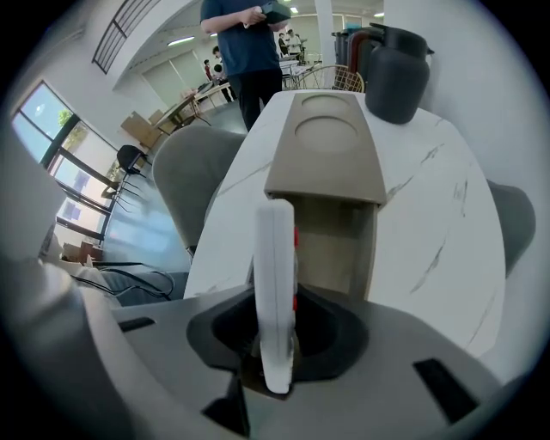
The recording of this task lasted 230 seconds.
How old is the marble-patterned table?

Can't tell from the photo.

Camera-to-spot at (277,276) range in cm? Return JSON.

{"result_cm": 7.0}

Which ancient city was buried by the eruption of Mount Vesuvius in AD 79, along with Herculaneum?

Pompeii

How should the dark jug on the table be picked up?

Grip it firmly by the handle and keep it upright in case there is liquid inside.

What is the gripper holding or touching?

A slim white object with red parts.

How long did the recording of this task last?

The recording lasted 230 seconds.

